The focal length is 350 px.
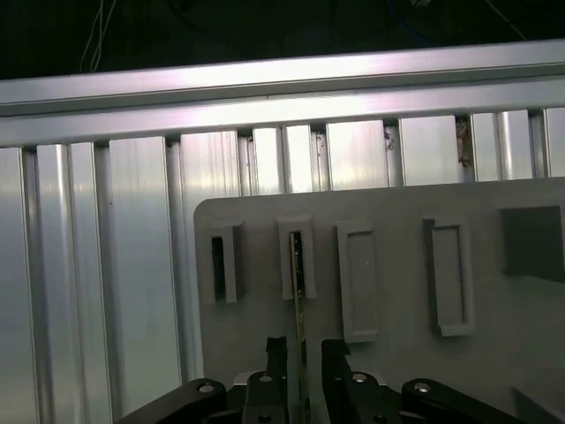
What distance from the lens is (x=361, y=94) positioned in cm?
19.2

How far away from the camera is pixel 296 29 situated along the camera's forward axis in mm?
1016

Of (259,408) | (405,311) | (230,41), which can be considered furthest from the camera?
(230,41)

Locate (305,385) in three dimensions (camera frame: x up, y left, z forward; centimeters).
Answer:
(-8.2, -1.2, 17.0)

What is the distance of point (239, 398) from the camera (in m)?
0.101

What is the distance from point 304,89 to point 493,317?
157 mm

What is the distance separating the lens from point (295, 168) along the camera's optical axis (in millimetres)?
191

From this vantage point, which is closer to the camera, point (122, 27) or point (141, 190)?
point (141, 190)

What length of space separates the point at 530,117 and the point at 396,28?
986 mm

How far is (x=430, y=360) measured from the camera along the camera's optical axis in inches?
7.10

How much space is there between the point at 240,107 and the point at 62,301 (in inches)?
5.71

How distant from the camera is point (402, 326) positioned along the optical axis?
181mm

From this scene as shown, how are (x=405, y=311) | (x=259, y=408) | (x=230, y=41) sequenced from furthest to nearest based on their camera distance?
(x=230, y=41), (x=405, y=311), (x=259, y=408)

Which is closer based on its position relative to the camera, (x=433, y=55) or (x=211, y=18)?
(x=433, y=55)

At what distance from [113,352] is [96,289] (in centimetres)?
3.6

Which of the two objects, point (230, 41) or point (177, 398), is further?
point (230, 41)

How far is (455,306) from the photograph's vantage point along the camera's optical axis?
172 mm

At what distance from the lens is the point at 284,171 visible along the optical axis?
7.58 inches

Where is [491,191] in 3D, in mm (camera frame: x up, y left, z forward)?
(14, -110, 182)

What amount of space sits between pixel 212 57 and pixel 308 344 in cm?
101.7

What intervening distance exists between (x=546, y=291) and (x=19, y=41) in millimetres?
1387

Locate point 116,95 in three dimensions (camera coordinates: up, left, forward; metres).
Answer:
(0.066, 0.090, 0.190)

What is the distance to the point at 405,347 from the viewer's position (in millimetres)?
181
